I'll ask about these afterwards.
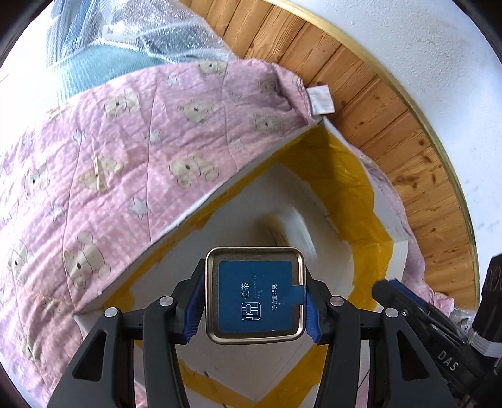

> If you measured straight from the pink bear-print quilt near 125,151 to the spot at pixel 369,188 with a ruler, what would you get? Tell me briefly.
Looks like 34.2cm.
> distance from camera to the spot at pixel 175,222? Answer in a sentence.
It's 10.8cm away.
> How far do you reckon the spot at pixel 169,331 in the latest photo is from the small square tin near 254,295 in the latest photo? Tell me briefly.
Roughly 4.4cm.
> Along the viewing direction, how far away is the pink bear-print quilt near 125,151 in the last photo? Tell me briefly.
About 22.5cm.
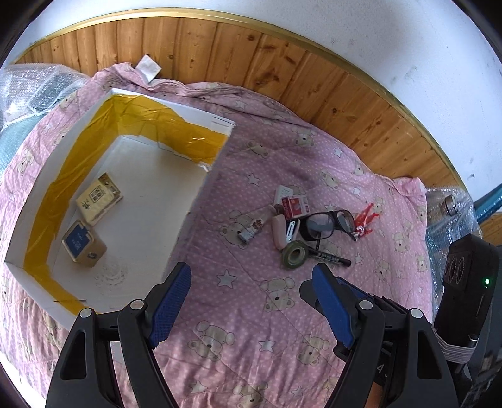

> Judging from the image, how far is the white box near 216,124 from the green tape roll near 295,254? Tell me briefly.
Around 23.8cm, point to point.
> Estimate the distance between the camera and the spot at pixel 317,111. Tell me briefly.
Approximately 40.8cm.
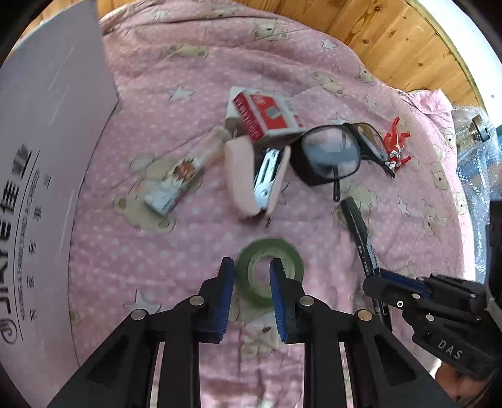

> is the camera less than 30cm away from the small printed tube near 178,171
Yes
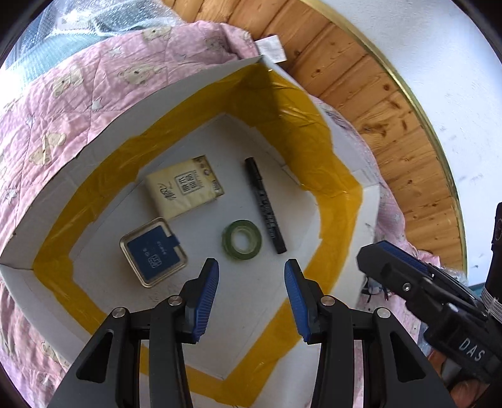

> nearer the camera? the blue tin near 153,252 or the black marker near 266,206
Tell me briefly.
The blue tin, it seems.
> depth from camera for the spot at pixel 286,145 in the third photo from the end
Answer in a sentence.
It's about 42.1cm away.
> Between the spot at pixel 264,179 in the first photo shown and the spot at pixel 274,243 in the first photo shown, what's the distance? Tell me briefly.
Straight line: 9.5cm.
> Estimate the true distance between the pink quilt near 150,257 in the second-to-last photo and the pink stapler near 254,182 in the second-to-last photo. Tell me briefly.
roughly 8.8cm
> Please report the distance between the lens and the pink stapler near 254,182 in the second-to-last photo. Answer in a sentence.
The camera is 12.9cm from the pink stapler near 254,182 in the second-to-last photo.
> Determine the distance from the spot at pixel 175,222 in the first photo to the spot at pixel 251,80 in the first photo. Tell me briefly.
About 34.5cm apart.
